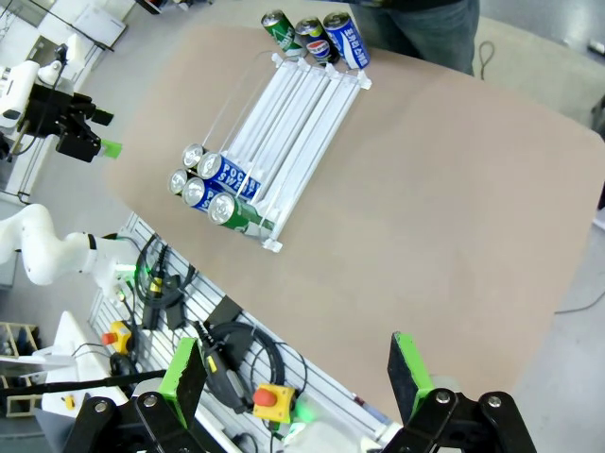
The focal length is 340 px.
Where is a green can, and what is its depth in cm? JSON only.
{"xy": [232, 212], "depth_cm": 52.2}
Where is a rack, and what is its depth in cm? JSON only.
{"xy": [278, 139], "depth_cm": 68.0}
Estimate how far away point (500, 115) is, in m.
0.50
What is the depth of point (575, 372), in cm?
99.2
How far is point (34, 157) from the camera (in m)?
3.31
